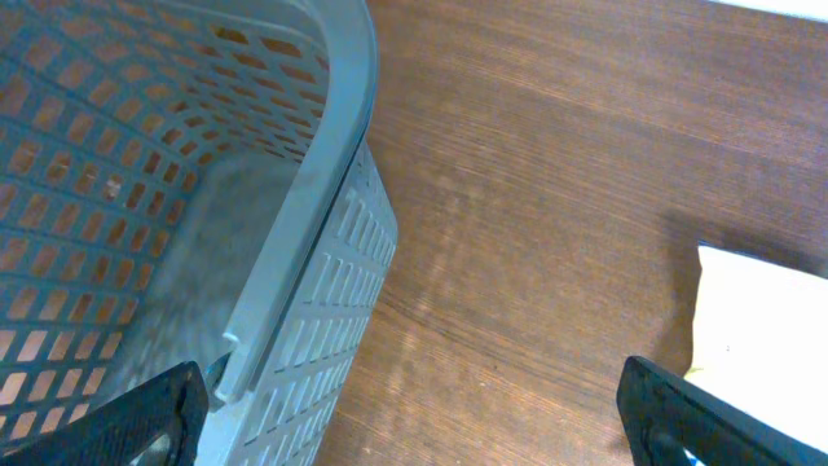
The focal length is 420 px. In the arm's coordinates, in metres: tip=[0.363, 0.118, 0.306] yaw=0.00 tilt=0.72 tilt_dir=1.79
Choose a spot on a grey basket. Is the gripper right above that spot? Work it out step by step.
Grey basket: at (199, 224)
Spot straight below the gripper: (477, 350)
Offset right in the image ~ -0.283 m
Offset up in the image ~ 0.125 m
Image right, in the arm's axes = (cos(yaw), sin(yaw)) = (cos(0.00), sin(0.00)) = (1.000, 0.000)
Image up, in the arm's axes = (-sin(yaw), cos(yaw)) = (0.000, 1.000)
Move = offset right * image right + offset up * image up = -0.283 * (1.000, 0.000) + 0.125 * (0.000, 1.000) = (-0.283, 0.125) m
Target = tip + move = (0.363, 0.118) + (-0.283, 0.125) = (0.080, 0.243) m
Distance to move = sqrt((-0.283)**2 + 0.125**2) = 0.309 m
Lined up (within 0.02 m)? 0.309 >= 0.02, so no
